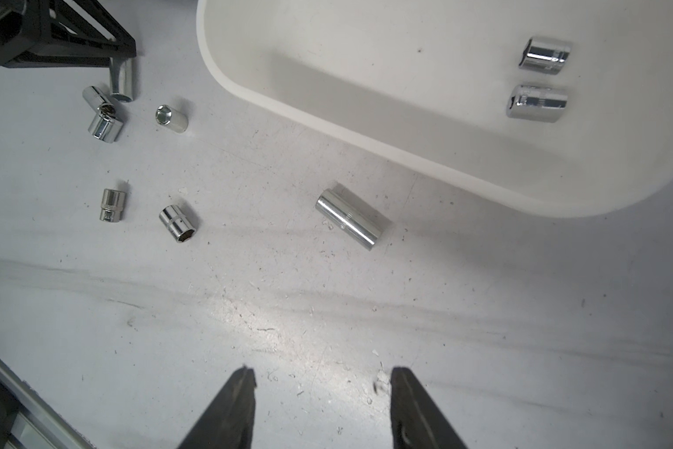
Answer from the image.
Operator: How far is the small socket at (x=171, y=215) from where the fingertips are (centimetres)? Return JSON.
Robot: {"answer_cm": 19.2}
